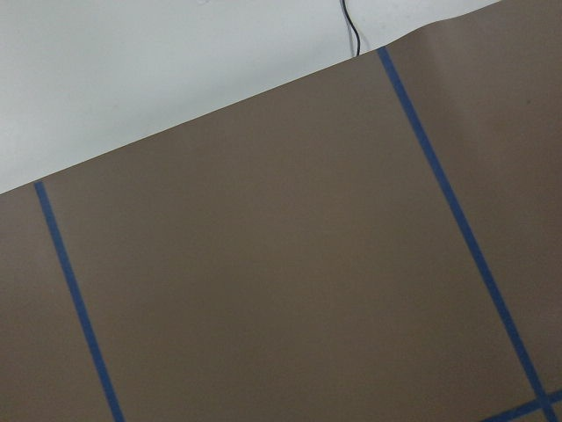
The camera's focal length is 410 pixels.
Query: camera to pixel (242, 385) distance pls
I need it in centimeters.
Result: Around 40.3cm.
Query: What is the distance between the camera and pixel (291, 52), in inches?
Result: 21.7in from the camera.
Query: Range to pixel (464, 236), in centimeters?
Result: The depth is 41.2cm.
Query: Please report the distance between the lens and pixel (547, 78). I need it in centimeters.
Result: 42.7cm or so.
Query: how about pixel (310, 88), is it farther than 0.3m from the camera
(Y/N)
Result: Y
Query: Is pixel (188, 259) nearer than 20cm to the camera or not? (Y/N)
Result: N
